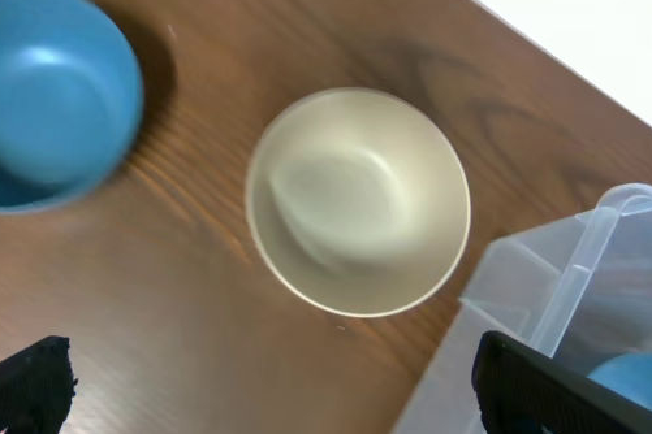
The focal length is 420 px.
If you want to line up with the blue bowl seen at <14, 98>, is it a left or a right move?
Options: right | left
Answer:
left
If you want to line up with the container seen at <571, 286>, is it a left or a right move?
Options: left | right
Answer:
right
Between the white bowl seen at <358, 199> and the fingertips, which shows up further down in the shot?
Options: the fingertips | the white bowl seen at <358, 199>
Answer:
the fingertips
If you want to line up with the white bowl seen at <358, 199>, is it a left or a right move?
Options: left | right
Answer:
right
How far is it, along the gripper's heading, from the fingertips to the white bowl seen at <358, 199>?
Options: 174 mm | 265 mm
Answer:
265 mm
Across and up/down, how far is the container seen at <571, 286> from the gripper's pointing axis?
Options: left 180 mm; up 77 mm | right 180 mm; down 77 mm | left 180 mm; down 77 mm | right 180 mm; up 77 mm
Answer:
right 180 mm; down 77 mm
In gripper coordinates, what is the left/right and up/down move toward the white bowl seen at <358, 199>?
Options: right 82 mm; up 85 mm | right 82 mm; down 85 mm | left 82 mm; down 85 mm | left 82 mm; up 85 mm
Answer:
right 82 mm; down 85 mm
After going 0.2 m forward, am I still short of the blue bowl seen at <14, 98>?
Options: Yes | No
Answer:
Yes
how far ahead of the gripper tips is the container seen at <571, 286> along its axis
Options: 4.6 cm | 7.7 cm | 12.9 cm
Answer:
12.9 cm
